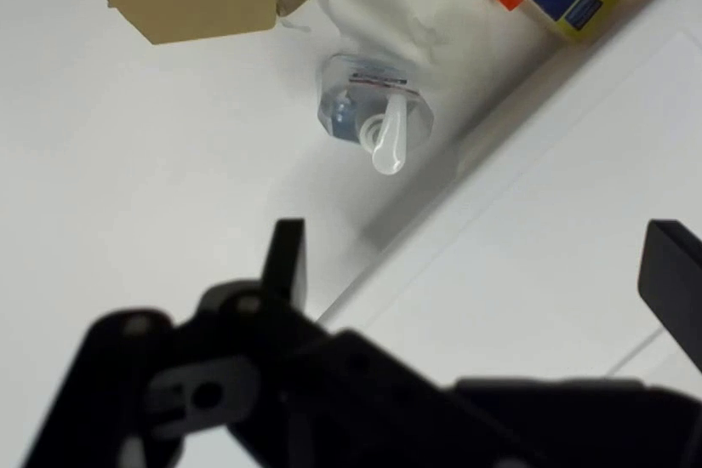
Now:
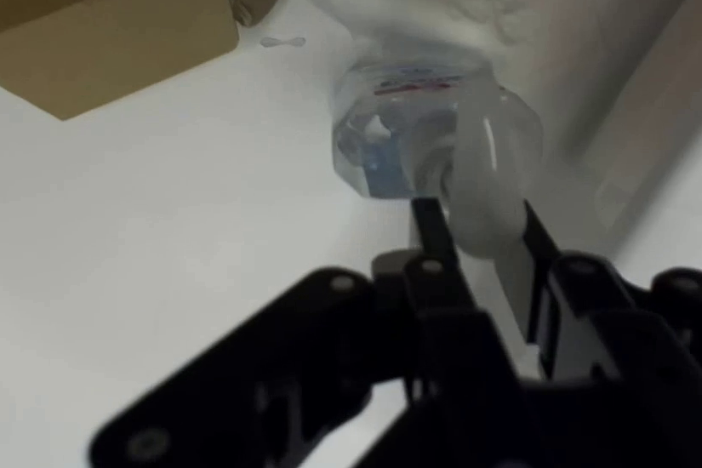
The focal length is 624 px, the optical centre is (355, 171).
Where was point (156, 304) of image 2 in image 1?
[169, 175]
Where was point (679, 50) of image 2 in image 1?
[528, 94]
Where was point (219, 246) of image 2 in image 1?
[221, 147]
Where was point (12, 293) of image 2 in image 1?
[74, 145]
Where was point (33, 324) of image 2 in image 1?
[83, 170]
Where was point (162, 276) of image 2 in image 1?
[179, 158]
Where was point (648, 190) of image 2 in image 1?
[481, 166]
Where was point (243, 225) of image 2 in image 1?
[240, 137]
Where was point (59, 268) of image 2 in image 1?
[111, 136]
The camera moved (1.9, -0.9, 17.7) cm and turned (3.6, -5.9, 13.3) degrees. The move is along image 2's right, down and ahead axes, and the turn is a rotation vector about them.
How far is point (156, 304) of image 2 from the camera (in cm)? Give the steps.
In image 1: (169, 175)
Lens distortion: small
Without the rotation = (169, 175) rotated by (-3.6, 5.9, -13.3) degrees = (246, 248)
Parallax in x = 246 − 156 = 90 px
Pixels from centre = 246 − 355 = -109 px
Depth = (focal length × move right − pixels from centre × move ahead) ÷ parallax = (624 × 1.9 − (-109) × 17.7) ÷ 90 = (1185.6 − (-1929.3)) ÷ 90 = 3114.9 ÷ 90 = 34.6 cm
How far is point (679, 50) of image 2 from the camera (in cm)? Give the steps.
In image 1: (528, 94)
Lens distortion: small
Without the rotation = (528, 94) rotated by (-3.6, 5.9, -13.3) degrees = (579, 85)
Parallax in x = 579 − 679 = -100 px
Pixels from centre = 579 − 355 = 224 px
Depth = (focal length × move right − pixels from centre × move ahead) ÷ parallax = (624 × 1.9 − 224 × 17.7) ÷ (-100) = (1185.6 − 3964.8) ÷ (-100) = -2779.2 ÷ (-100) = 27.8 cm
